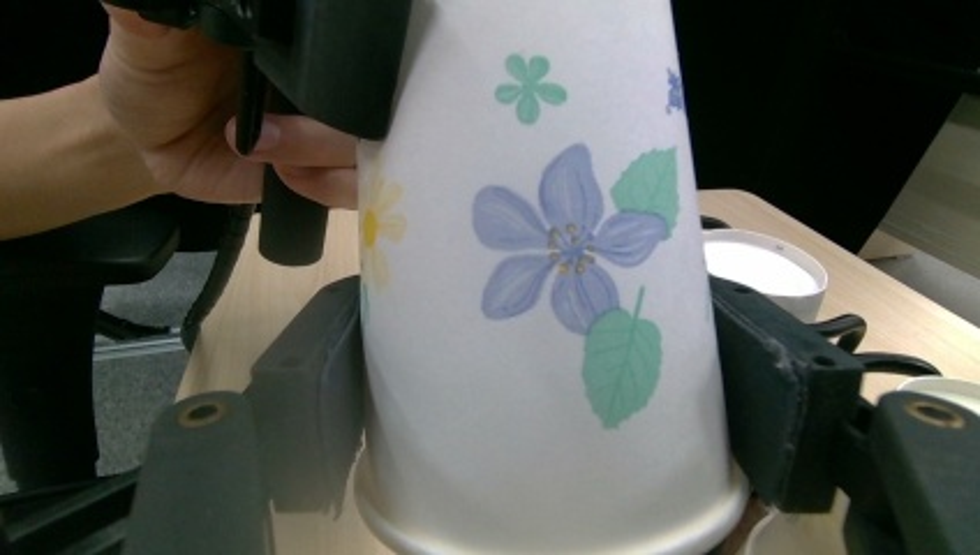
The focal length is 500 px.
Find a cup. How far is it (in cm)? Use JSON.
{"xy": [546, 449], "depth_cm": 6.6}
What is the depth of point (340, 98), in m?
0.067
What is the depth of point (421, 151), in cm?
6.6
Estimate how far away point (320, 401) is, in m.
0.067
